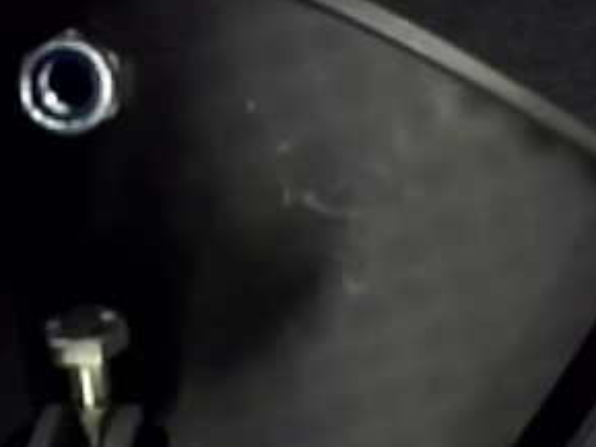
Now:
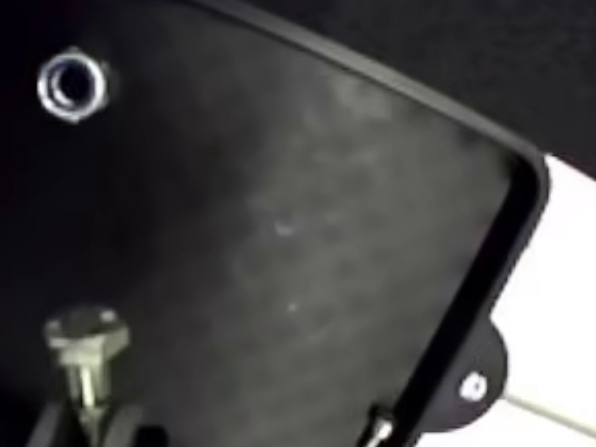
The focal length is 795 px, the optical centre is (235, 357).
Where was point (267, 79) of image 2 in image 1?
[341, 82]
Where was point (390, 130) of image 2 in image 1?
[502, 156]
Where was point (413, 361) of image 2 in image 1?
out of view
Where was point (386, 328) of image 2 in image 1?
[474, 411]
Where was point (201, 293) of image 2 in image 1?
[238, 363]
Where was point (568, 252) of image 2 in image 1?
out of view
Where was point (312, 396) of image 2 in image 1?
out of view
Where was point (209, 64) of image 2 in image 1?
[261, 59]
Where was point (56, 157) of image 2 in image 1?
[46, 180]
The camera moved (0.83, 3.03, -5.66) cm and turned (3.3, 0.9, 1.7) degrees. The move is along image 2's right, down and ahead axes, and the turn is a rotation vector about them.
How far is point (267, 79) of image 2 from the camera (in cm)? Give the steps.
Match in image 1: (341, 82)
Lens distortion: too large to triangulate
Depth by eye: about 20.6 cm
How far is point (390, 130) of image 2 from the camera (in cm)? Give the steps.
Match in image 1: (502, 156)
Lens distortion: too large to triangulate
Depth by eye: about 21.3 cm
